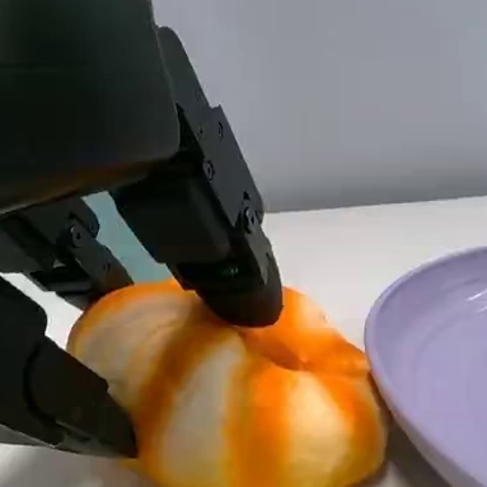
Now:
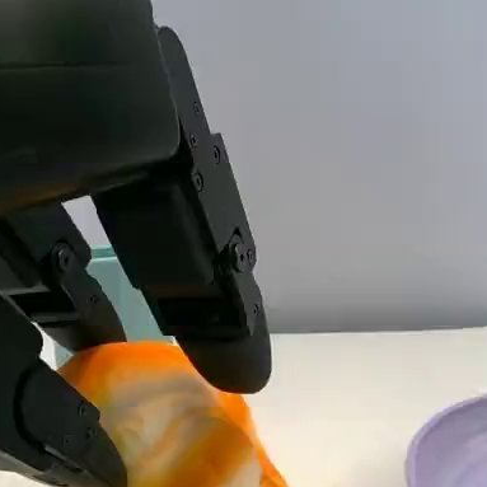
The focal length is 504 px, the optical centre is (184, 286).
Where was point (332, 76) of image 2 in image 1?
out of view
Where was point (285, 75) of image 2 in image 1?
out of view
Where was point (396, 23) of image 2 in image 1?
out of view
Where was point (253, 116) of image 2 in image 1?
out of view
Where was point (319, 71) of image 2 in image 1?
out of view
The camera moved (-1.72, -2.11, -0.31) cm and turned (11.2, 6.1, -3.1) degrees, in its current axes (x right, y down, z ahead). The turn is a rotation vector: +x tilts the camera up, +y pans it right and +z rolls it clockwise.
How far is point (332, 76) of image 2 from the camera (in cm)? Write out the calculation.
Match in image 1: out of view, so can't triangulate
Depth by eye ≈ 42.9 cm
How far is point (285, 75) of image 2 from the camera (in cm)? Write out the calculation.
Match in image 1: out of view, so can't triangulate
Depth by eye ≈ 43.7 cm
